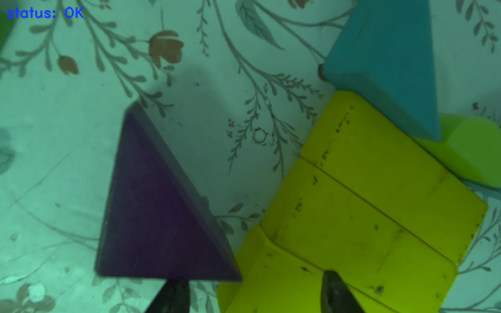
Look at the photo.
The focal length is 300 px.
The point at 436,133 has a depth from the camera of 10 centimeters.
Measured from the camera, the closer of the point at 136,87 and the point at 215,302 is the point at 136,87.
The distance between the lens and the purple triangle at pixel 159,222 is 9 centimeters.
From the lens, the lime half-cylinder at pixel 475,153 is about 11 centimeters away.
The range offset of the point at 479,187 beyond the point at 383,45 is 4 centimeters.
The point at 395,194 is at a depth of 12 centimeters.
